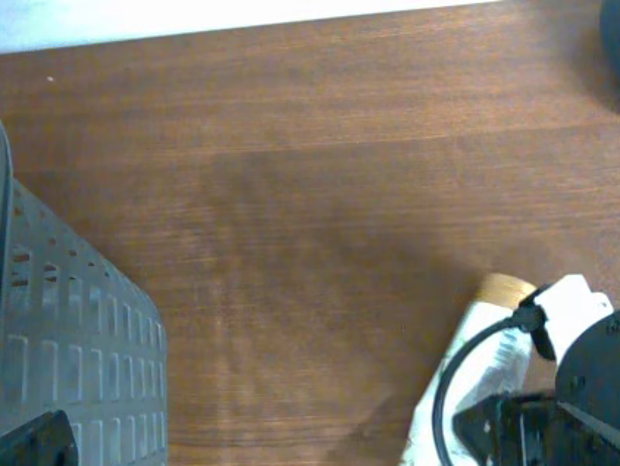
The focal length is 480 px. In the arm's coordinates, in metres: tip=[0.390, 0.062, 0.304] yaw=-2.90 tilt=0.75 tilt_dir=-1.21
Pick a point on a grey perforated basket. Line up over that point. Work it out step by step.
Grey perforated basket: at (3, 330)
Where the gripper would land: (350, 412)
Error right in the image ~ -0.101 m
Error up in the image ~ 0.027 m
Image right, in the arm's axes = (cos(yaw), sin(yaw)) = (cos(-2.90), sin(-2.90)) = (-0.971, -0.239)
Image up, in the arm's axes = (-sin(yaw), cos(yaw)) = (0.239, -0.971)
Move = error right * image right + error up * image up = -0.101 * (-0.971, -0.239) + 0.027 * (0.239, -0.971) = (0.105, -0.002) m
Target = tip + move = (0.390, 0.062) + (0.105, -0.002) = (0.495, 0.060) m
Distance to move = sqrt(0.105**2 + (-0.002)**2) = 0.105 m
Lined up already (within 0.02 m)? 0.105 >= 0.02, so no
